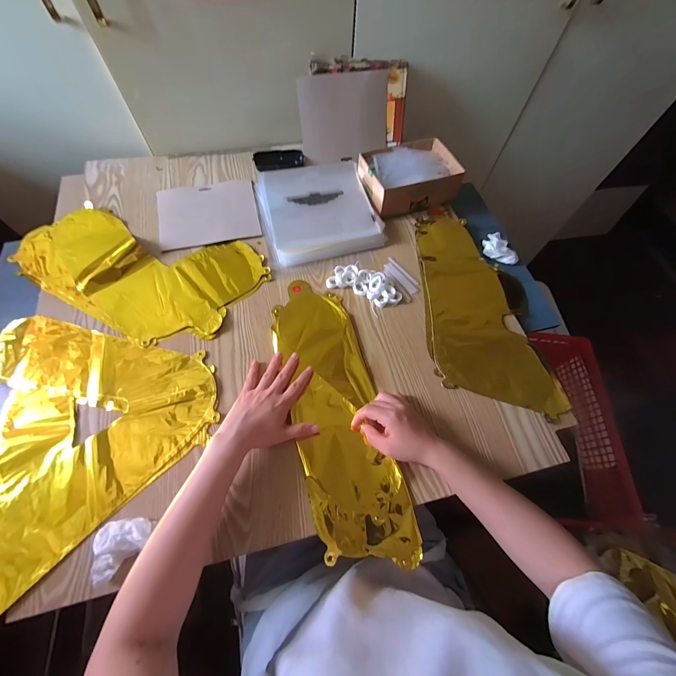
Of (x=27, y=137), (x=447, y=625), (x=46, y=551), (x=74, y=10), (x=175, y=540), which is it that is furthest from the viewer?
(x=27, y=137)

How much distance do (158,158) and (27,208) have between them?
1.674 feet

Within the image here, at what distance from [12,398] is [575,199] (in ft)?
5.57

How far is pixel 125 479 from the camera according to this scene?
1.326 ft

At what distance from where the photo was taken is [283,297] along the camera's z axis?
0.55 metres

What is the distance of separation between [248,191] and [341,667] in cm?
74.4

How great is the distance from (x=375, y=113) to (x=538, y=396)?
0.67 m

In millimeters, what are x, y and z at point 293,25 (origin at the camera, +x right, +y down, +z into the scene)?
(-85, -595, 577)

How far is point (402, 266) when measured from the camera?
1.947ft

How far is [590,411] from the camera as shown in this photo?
818mm

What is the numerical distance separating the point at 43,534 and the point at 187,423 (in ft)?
0.65

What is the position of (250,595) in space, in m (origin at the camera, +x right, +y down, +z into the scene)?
(-0.140, 0.412, 0.486)

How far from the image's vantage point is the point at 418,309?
54.9 centimetres

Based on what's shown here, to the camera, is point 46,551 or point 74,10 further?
point 74,10

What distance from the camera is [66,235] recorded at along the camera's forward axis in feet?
1.88

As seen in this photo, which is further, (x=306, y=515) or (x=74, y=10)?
(x=74, y=10)

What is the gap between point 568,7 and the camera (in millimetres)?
626

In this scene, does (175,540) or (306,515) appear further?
(306,515)

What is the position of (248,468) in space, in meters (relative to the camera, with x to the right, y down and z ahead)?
(-0.123, 0.179, 0.417)

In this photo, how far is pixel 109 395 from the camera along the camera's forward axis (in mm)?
454

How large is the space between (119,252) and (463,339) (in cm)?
64.2

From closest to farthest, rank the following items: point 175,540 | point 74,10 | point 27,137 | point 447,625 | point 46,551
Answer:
point 447,625 → point 175,540 → point 46,551 → point 74,10 → point 27,137

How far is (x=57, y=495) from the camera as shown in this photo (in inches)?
15.49
